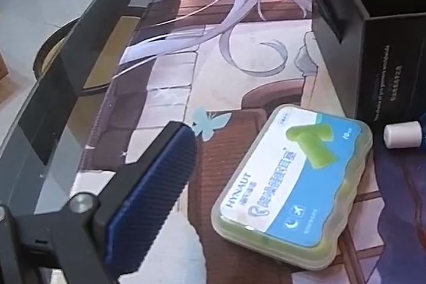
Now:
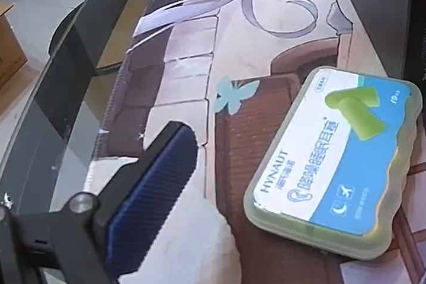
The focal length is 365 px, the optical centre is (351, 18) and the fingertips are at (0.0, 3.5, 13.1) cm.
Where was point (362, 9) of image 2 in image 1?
[327, 54]
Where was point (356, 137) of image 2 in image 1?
[310, 166]
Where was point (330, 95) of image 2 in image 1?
[291, 129]
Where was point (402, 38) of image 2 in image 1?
[355, 83]
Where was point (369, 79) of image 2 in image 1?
[326, 117]
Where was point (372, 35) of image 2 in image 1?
[334, 78]
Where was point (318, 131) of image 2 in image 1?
[278, 159]
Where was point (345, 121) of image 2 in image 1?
[302, 152]
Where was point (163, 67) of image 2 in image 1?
[146, 94]
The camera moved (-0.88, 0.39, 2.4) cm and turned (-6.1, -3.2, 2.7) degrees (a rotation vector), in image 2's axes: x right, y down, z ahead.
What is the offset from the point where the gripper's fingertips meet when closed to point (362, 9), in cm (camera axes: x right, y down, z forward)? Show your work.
In image 1: (327, 54)
Lens distortion: small
Corrected for the turn = (327, 54) rotated by (6.1, 3.2, -2.7) degrees = (348, 16)
Parallax in x = 348 - 362 = -14 px
Pixels from centre = 348 - 351 = -3 px
Depth = (focal length * move right - pixels from centre * move ahead) / parallax = (365 * (-0.88) - (-3) * 2.4) / (-14) = (-321.2 - (-7.2)) / (-14) = -314 / (-14) = 22.4 cm
Right of the camera = (x - centre x) * depth / focal length = (362 - 351) * 22.4 / 365 = 0.7 cm
Down from the camera = (y - centre y) * depth / focal length = (9 - 18) * 22.4 / 365 = -0.6 cm
From the fingertips = (right, down, depth) - fingertips = (0.7, -0.6, 22.4) - (0.0, 3.5, 13.1) = (0.7, -4.1, 9.3) cm
Is that point where the fingertips would close? no
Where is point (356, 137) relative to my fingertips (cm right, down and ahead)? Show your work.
In image 1: (310, 166)
Lens distortion: too large to triangulate
Depth by eye ~ 13.6 cm
Right of the camera ~ 0.2 cm
Down from the camera ~ 4.6 cm
From the fingertips = (right, down, depth) - fingertips = (0.2, 4.6, 13.6) - (0.0, 3.5, 13.1) = (0.2, 1.1, 0.5) cm
Is that point where the fingertips would close? maybe
